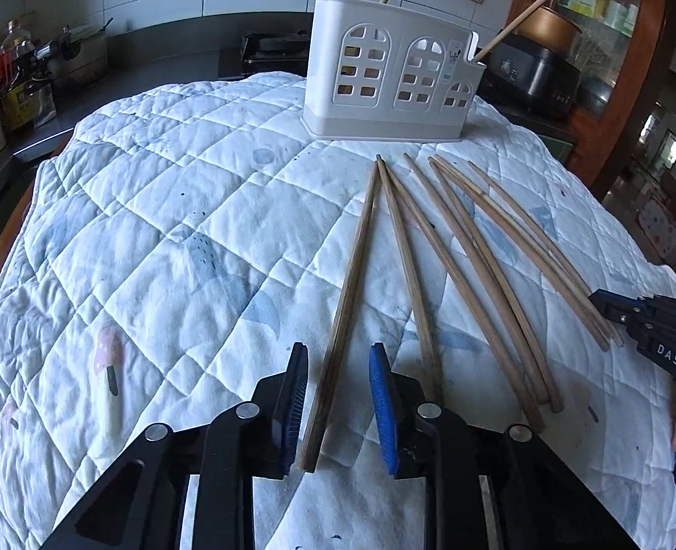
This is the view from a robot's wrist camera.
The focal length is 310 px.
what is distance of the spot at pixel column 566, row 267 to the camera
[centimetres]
21.3 centimetres
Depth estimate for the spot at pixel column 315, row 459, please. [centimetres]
10.7 centimetres
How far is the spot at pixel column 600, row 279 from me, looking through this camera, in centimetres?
21.5 centimetres
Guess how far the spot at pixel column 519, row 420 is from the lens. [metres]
0.126 metres
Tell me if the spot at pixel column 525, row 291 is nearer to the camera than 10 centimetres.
no
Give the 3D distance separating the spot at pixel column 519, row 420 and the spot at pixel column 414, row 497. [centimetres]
7.0 centimetres
